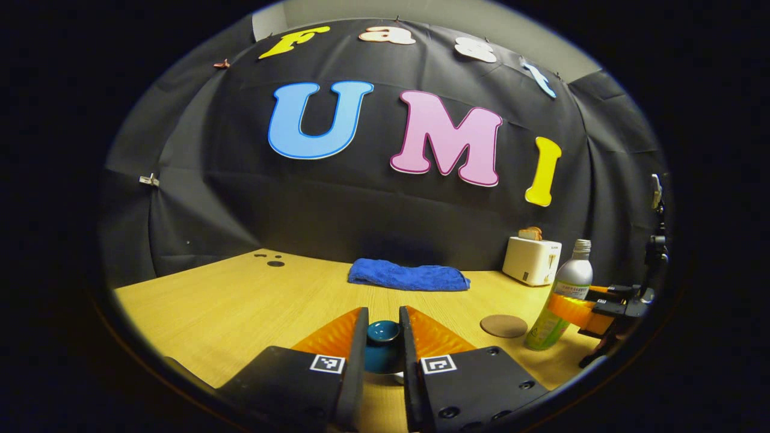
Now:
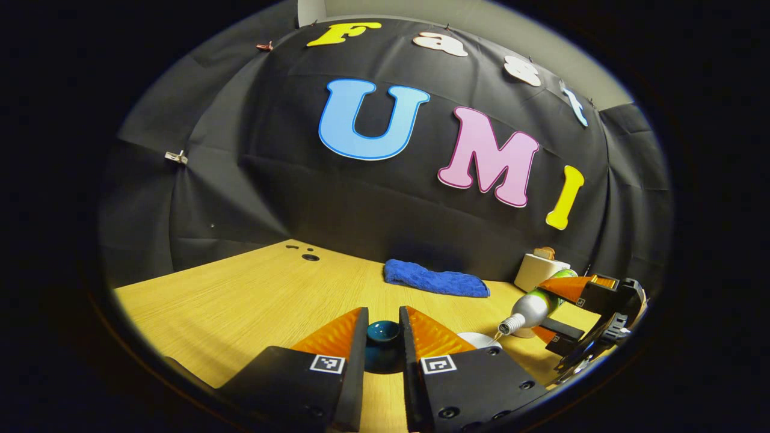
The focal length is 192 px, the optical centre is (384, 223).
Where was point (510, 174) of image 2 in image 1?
[473, 152]
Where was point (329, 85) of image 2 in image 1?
[276, 92]
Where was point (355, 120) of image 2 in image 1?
[301, 121]
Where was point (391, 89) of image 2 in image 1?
[334, 86]
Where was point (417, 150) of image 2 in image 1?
[366, 140]
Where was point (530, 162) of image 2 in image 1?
[495, 137]
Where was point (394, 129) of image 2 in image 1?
[339, 124]
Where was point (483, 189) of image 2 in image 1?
[444, 171]
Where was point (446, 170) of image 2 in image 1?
[398, 156]
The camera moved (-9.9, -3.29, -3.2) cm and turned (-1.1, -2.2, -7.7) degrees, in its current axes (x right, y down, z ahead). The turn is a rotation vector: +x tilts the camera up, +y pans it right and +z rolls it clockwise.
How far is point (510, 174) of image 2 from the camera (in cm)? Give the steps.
In image 1: (473, 152)
Lens distortion: too large to triangulate
Depth ≈ 54.5 cm
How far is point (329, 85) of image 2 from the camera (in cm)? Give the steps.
In image 1: (276, 92)
Lens distortion: too large to triangulate
Depth ≈ 47.9 cm
